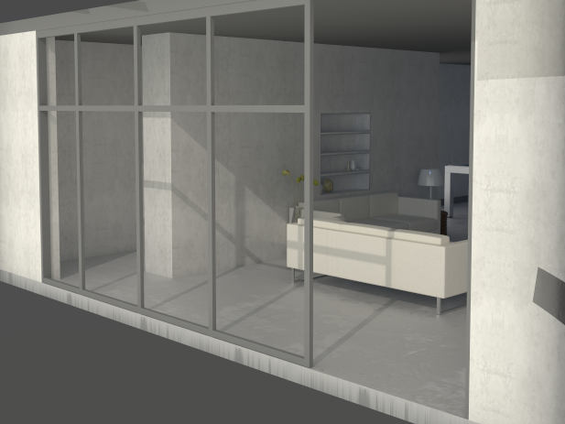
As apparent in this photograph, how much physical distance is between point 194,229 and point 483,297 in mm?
4511

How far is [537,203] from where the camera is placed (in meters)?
4.20

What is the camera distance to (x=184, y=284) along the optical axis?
8099 millimetres

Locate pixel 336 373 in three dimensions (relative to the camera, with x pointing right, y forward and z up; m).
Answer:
(0.36, 5.44, -1.06)

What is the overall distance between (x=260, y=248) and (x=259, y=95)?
172cm

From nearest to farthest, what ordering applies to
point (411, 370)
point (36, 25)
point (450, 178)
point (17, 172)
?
point (411, 370) < point (36, 25) < point (17, 172) < point (450, 178)

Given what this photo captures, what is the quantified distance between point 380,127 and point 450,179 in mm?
2696

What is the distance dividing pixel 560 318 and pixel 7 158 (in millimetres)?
6196

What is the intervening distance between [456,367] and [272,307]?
2079 mm

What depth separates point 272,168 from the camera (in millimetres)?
9220

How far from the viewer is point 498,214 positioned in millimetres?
4372

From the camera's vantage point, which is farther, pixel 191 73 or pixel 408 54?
pixel 408 54

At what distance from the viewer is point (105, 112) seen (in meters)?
9.50

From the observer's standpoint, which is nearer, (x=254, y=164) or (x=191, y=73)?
(x=191, y=73)

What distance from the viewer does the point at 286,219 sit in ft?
31.0

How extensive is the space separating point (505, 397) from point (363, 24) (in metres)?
3.93

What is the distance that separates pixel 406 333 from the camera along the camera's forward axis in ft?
20.9

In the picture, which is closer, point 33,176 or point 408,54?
point 33,176

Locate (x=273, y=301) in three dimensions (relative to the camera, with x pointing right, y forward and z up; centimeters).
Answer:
(-8, 739, -81)

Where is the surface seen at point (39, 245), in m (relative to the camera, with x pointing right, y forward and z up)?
(-2.43, 8.14, -0.34)

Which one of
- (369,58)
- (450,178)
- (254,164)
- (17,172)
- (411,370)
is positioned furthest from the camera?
(450,178)

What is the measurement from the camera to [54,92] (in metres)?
8.06

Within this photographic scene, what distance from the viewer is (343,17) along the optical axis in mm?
6740
